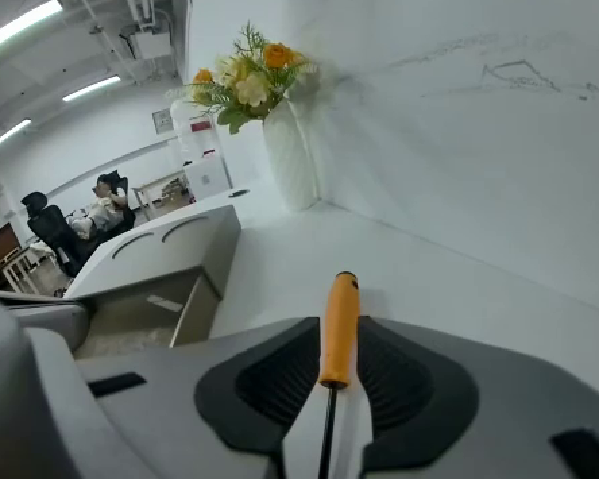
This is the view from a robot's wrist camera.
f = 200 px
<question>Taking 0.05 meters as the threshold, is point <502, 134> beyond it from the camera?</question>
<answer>Yes.</answer>
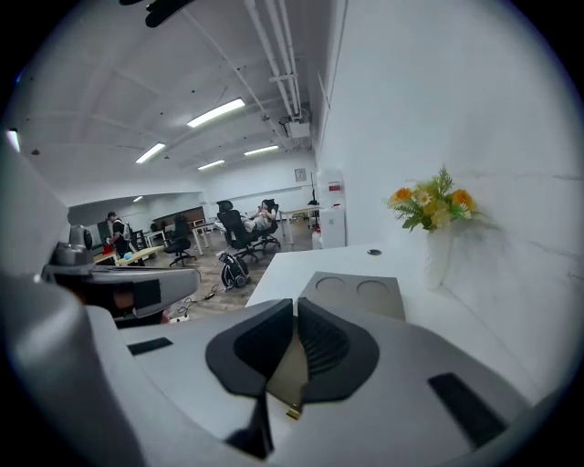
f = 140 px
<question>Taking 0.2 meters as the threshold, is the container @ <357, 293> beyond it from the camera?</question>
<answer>Yes.</answer>
